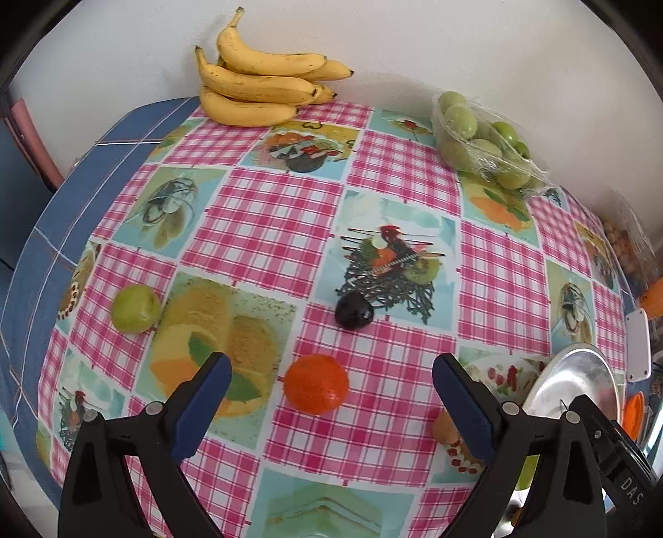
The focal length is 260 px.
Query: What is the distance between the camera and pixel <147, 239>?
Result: It's 21 centimetres away.
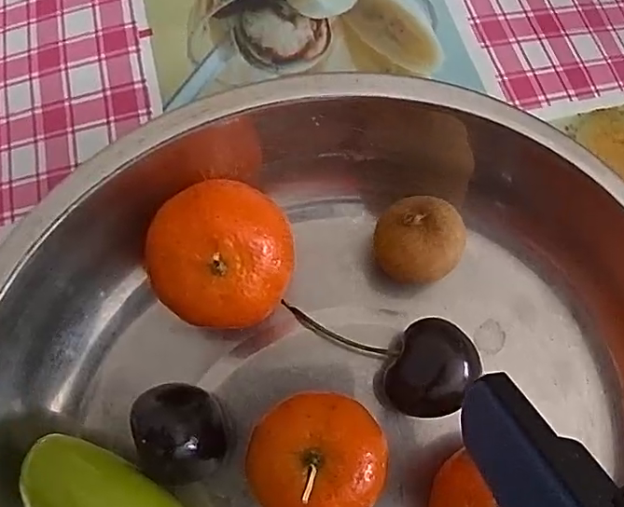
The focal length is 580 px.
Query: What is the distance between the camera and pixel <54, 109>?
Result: It's 18 centimetres away.
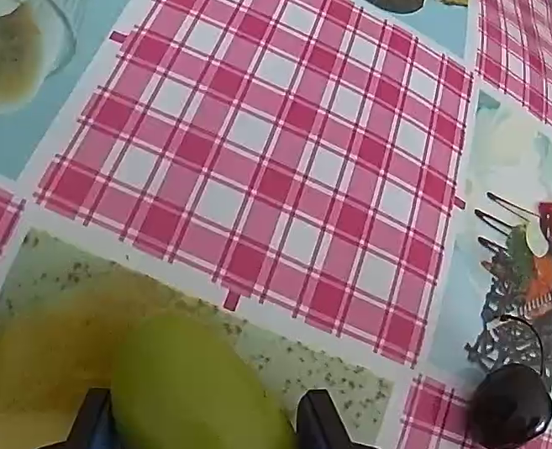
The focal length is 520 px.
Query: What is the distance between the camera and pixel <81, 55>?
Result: It's 15 centimetres away.
